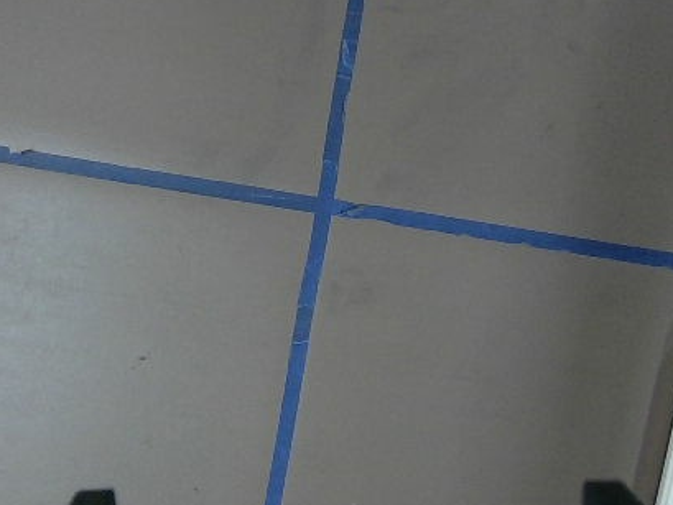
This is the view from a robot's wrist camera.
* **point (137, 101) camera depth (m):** 0.44
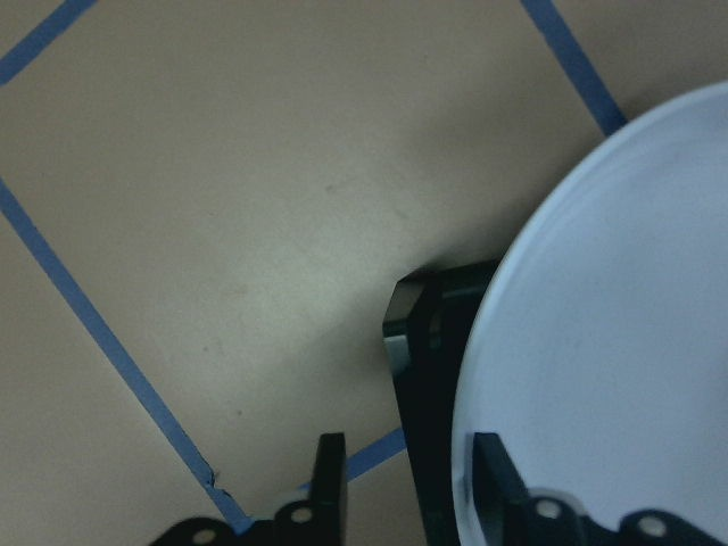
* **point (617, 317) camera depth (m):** 0.20
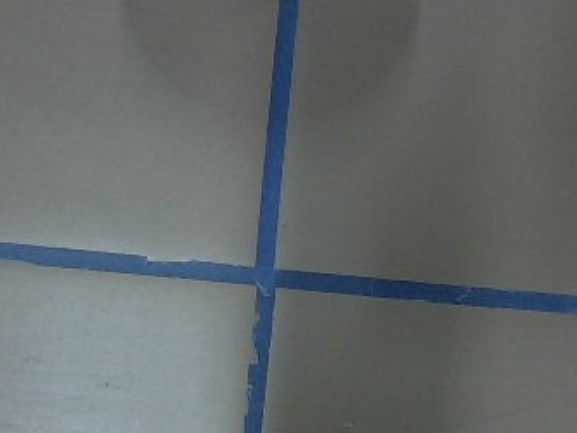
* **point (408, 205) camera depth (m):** 0.42
